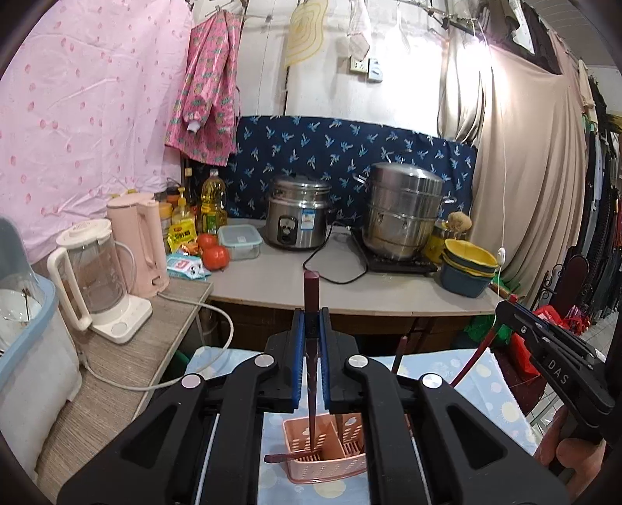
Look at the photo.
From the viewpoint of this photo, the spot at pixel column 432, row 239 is 0.930 metres away.
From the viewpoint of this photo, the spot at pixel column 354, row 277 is 0.772 metres away.
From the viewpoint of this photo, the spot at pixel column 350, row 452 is 0.282 metres away.
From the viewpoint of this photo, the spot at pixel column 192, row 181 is 0.853 metres away.
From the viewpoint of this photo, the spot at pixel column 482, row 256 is 0.751 metres away.
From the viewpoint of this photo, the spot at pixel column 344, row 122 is 0.942 metres away.
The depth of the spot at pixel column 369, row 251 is 0.860 metres.
